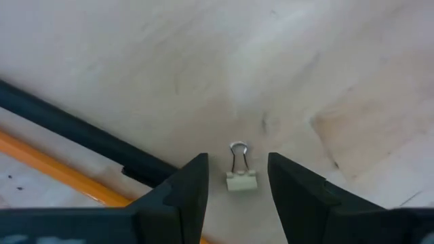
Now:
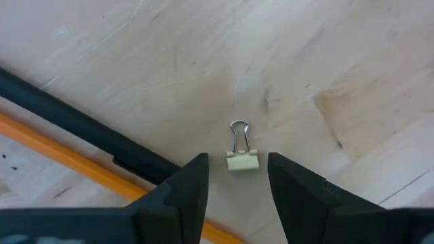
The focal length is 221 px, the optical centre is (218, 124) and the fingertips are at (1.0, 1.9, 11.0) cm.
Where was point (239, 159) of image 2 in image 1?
[238, 180]
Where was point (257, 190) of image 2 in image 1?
[255, 209]
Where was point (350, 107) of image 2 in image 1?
[345, 129]
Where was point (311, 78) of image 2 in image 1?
[307, 102]
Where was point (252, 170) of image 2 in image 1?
[251, 191]
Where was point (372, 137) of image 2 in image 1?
[367, 158]
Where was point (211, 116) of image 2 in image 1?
[211, 137]
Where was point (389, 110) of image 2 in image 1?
[383, 132]
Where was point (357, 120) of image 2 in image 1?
[352, 141]
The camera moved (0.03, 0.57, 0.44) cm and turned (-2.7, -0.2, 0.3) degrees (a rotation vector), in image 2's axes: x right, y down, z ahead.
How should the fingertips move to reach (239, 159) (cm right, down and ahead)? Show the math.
Match in image 1: (238, 180)
Lens distortion: small
With the camera's turn undone = (238, 180) rotated by (2.7, 0.2, -0.3) degrees = (239, 169)
Disparity in y = 169 - 159 = 10 px
Pixels from centre = 169 - 124 = 45 px
Depth = (focal length · move down - pixels from centre · move ahead) / disparity = (221 · 0.57 - 45 · 0.44) / 10 = (125.97 - 19.8) / 10 = 106.17 / 10 = 10.6 cm
Right of the camera = (x - centre x) · depth / focal length = (239 - 218) · 10.6 / 221 = 1.0 cm
Down from the camera = (y - centre y) · depth / focal length = (159 - 124) · 10.6 / 221 = 1.7 cm
Offset = (right, down, depth) - fingertips = (1.0, 1.7, 10.6) - (1.0, 1.9, 11.0) = (0.0, -0.2, -0.4) cm
Between the fingers? yes
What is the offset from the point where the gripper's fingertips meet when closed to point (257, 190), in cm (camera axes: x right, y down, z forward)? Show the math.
Match in image 1: (255, 209)
Lens distortion: small
With the camera's turn undone = (255, 209) rotated by (2.7, 0.2, -0.3) degrees = (256, 197)
Disparity in y = 197 - 190 = 7 px, too small to triangulate
Depth ≈ 12.0 cm
Right of the camera = (x - centre x) · depth / focal length = (257 - 218) · 12.0 / 221 = 2.1 cm
Down from the camera = (y - centre y) · depth / focal length = (190 - 124) · 12.0 / 221 = 3.6 cm
Offset = (right, down, depth) - fingertips = (2.1, 3.6, 12.0) - (1.0, 1.9, 11.0) = (1.1, 1.7, 1.0) cm
Between the fingers? no
